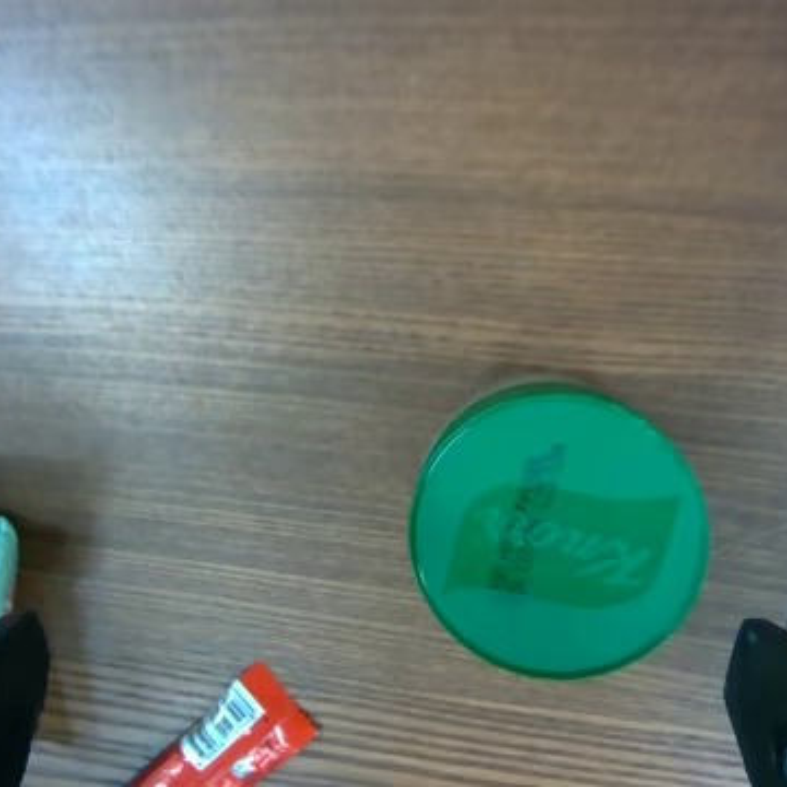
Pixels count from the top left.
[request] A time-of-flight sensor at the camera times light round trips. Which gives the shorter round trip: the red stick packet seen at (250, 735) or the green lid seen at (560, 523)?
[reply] the green lid
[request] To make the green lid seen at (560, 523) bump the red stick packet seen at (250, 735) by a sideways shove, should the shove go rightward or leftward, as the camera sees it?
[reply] leftward
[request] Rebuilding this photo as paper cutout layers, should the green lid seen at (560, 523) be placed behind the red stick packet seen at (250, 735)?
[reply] no
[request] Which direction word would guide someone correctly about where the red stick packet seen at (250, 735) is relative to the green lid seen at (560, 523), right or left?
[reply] left
